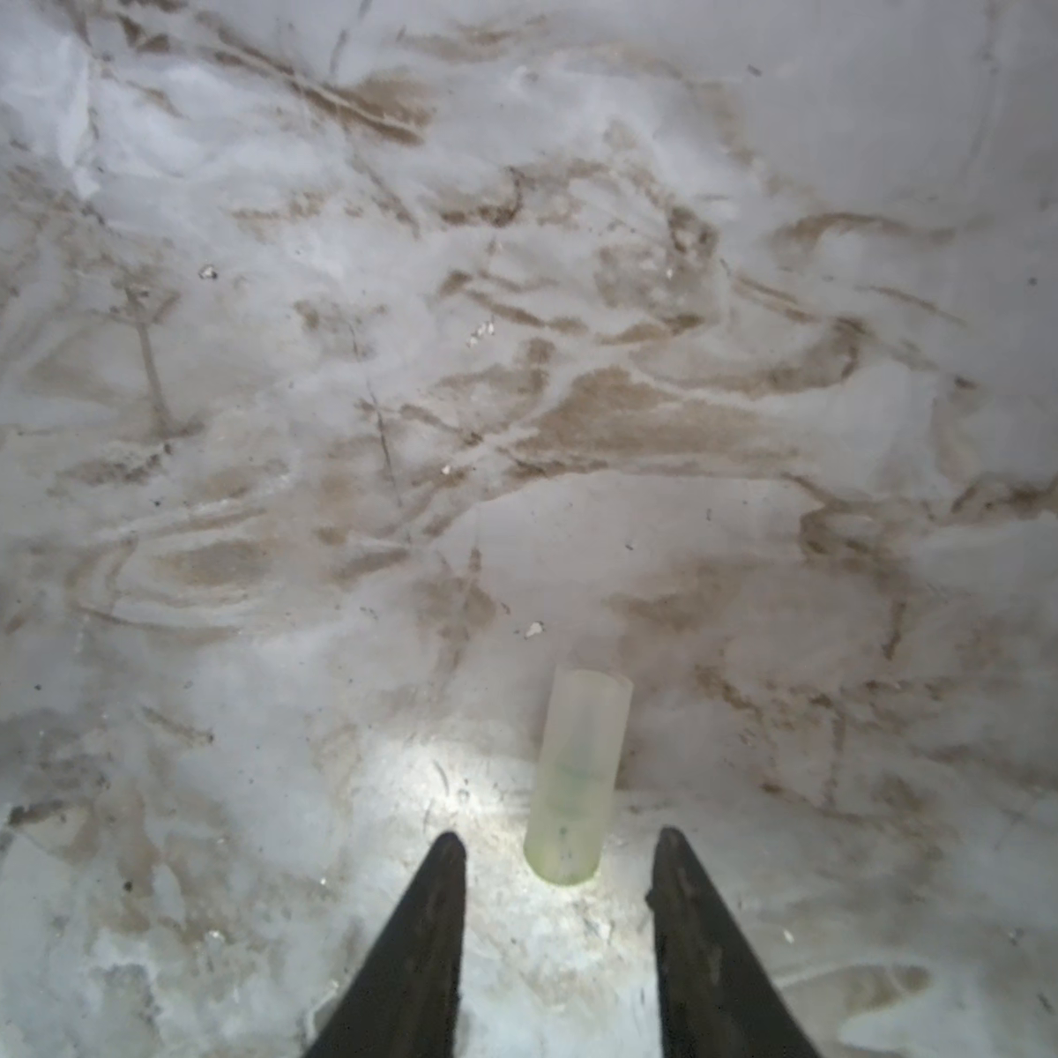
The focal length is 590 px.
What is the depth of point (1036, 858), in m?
0.11
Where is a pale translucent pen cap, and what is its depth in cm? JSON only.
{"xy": [577, 772], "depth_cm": 12.3}
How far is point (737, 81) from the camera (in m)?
0.12
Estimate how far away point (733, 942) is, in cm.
7.0
